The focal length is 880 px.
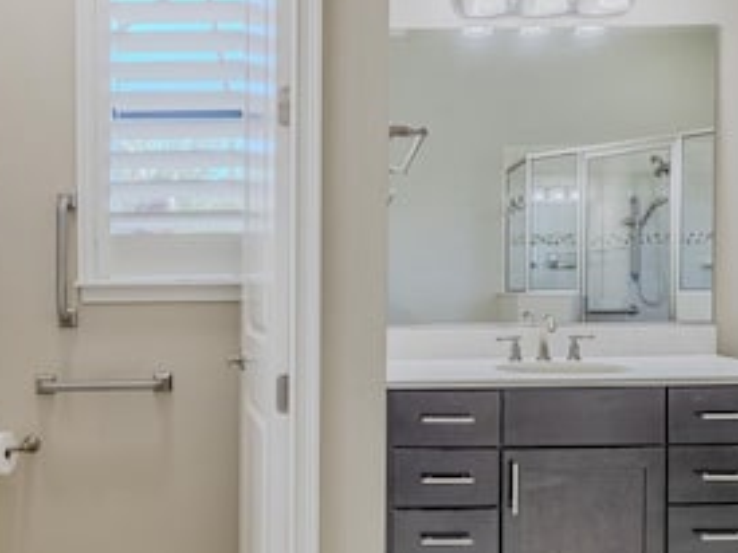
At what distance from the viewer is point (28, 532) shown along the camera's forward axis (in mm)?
2842

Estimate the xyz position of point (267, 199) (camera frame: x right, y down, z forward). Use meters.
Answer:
(-0.25, -0.18, 2.07)

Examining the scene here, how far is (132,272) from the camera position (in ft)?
9.40

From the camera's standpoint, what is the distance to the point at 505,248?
3086 millimetres

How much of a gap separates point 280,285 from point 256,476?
2.16 feet

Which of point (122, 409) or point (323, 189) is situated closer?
point (323, 189)

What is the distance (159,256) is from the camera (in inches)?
113

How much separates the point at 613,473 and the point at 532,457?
0.77ft

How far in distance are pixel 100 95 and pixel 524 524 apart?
1.88 metres

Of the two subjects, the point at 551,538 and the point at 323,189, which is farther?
the point at 551,538

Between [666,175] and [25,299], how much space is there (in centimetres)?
223

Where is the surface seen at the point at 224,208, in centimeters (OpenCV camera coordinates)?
(-49, -23, 288)

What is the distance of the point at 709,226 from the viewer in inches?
124

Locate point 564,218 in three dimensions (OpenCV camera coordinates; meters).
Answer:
(0.66, -0.20, 3.10)

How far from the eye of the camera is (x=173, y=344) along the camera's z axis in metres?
2.90

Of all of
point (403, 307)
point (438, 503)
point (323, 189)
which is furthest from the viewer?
point (403, 307)

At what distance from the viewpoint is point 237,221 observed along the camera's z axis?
2884 millimetres

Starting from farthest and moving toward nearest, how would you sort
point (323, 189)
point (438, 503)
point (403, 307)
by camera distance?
point (403, 307) → point (438, 503) → point (323, 189)

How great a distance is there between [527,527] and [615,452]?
33 centimetres

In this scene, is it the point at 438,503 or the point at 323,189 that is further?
the point at 438,503

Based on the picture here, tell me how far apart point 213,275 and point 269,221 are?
924 millimetres

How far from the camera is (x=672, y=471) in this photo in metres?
2.59

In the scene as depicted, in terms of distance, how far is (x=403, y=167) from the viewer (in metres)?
3.03
